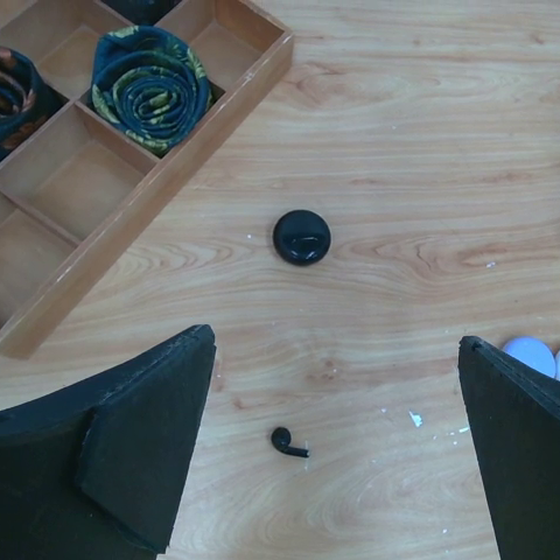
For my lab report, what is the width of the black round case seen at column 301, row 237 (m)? Looks like 0.049 metres.
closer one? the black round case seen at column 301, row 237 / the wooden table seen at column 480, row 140 The black round case is closer to the camera.
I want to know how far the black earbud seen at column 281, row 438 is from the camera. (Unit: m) It's roughly 0.346 metres from the lens.
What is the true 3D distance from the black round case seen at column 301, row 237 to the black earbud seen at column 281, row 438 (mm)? My estimate is 160 millimetres.
